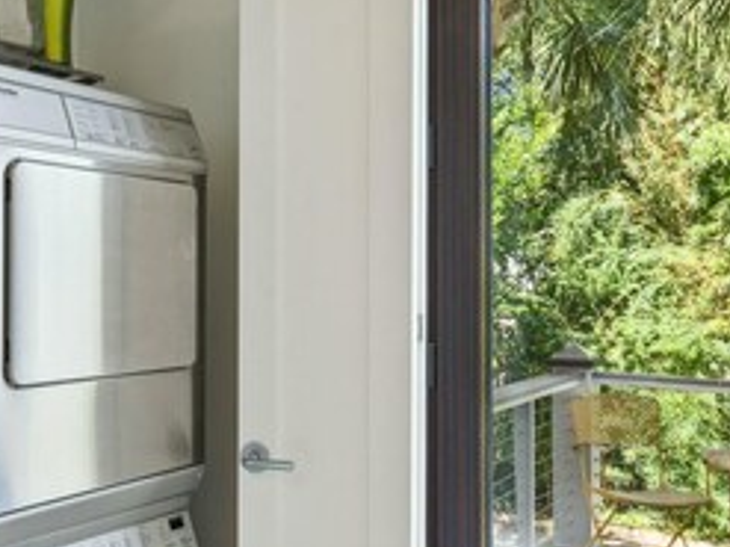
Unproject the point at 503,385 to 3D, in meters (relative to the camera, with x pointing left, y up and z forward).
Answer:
(-0.29, -0.25, 2.07)

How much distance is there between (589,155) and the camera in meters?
1.98

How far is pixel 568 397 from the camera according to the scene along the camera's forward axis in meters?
2.02

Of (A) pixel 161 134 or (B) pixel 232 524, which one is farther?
(B) pixel 232 524

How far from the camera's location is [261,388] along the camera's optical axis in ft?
6.28

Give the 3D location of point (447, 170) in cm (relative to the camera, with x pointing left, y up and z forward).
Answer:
(-17, 23, 208)

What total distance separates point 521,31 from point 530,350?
69cm

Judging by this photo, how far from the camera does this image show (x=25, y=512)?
1.55m

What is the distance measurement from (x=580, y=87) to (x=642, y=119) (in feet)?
0.48

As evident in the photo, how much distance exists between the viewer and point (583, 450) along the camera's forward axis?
79.4 inches

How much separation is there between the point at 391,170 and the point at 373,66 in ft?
0.69

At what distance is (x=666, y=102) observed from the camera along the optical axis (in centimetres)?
191

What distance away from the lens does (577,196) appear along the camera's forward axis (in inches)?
78.5

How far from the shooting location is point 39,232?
1.58 metres

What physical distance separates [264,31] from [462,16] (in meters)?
0.45

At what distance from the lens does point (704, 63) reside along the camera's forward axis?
6.15ft

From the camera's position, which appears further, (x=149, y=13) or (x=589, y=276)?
(x=149, y=13)

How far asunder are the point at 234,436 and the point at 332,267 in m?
0.67

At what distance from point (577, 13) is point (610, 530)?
1.09 m

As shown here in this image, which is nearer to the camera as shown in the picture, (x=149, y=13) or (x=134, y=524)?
(x=134, y=524)

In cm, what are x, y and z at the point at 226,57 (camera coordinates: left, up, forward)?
(37, 57, 234)
